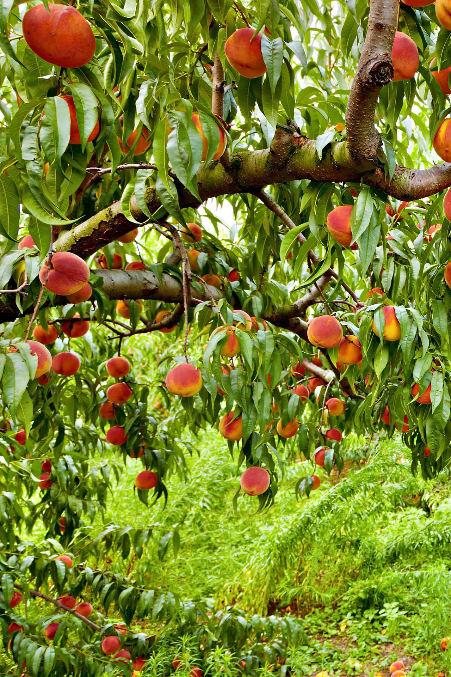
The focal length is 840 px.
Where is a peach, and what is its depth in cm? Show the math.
Position in the image: (59, 35)
Edges: (25, 13), (92, 55)
Size in pixels = √((92 − 25)² + (55 − 13)²) = 79 px
Physical size ≈ 7.8 cm
Depth = focal length × physical size / size in pixels = 840 × 7.8 / 79 = 82.9 cm
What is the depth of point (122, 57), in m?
0.909
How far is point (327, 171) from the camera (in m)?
1.106
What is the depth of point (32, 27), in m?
0.818
